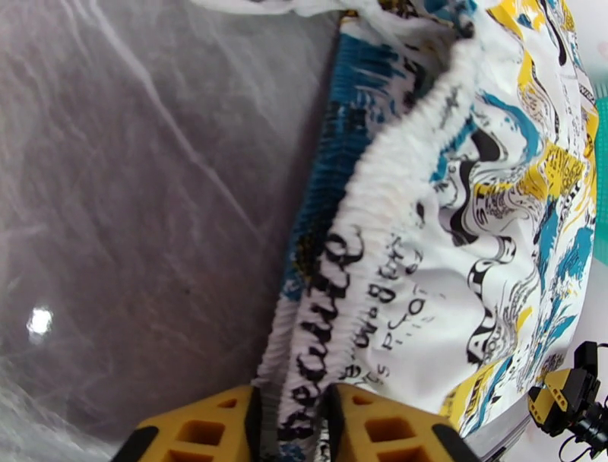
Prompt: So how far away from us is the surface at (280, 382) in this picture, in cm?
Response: 8.7 centimeters.

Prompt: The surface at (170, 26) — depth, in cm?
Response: It's roughly 6.2 centimeters from the lens.

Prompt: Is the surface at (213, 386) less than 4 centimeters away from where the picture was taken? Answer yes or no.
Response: No.

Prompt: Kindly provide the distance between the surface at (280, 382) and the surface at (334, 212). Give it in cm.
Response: Around 5.1 centimeters, point to point.

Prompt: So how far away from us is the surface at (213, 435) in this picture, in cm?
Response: It's 6.9 centimeters away.

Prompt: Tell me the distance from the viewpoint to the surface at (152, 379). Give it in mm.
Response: It's 78 millimeters away.

